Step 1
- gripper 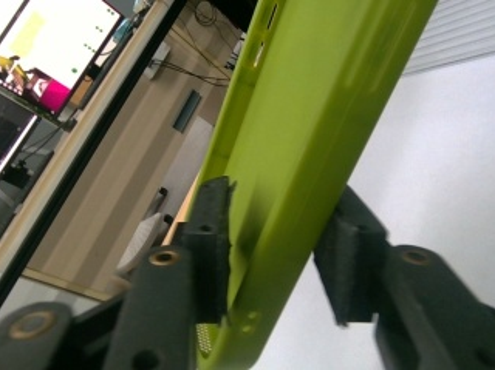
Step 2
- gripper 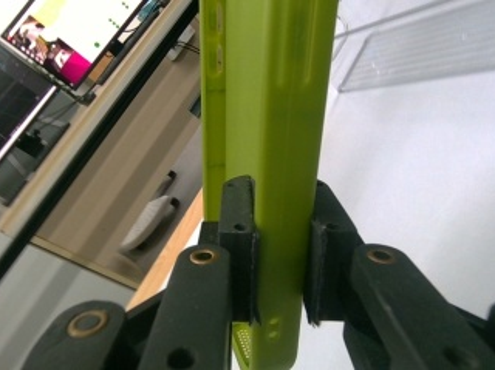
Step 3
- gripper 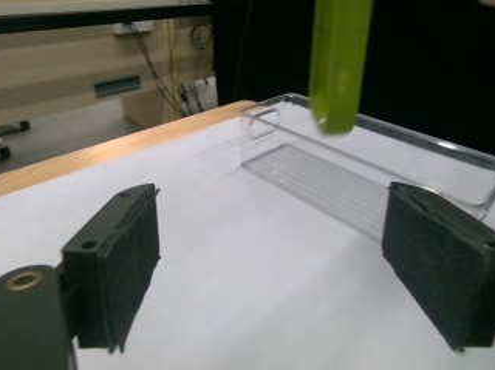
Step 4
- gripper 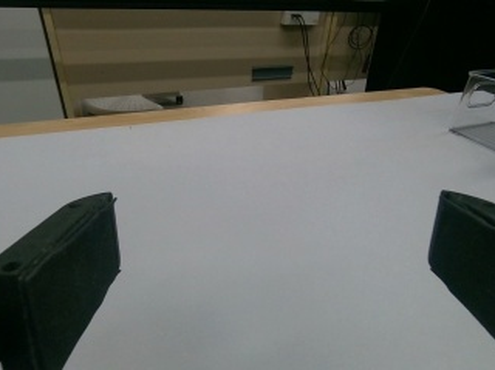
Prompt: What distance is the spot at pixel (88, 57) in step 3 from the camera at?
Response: about 131.9 cm

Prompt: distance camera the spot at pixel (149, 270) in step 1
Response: about 6.6 cm

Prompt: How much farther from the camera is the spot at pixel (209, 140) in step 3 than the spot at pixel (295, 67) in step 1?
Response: 38.6 cm

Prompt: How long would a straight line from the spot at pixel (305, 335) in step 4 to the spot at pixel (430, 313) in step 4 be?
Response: about 7.6 cm

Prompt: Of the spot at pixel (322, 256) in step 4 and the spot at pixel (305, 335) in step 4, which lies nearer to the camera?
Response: the spot at pixel (305, 335) in step 4

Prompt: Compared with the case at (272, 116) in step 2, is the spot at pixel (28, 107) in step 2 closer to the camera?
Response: no

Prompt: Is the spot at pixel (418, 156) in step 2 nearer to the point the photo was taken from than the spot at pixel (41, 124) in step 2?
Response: yes

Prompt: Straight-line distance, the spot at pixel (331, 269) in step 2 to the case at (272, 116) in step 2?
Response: about 3.7 cm

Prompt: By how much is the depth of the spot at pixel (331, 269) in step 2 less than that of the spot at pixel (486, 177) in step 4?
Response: 25.5 cm

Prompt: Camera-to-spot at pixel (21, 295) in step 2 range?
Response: about 122.1 cm

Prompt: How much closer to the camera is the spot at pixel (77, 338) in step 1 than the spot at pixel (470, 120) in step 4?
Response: 34.6 cm

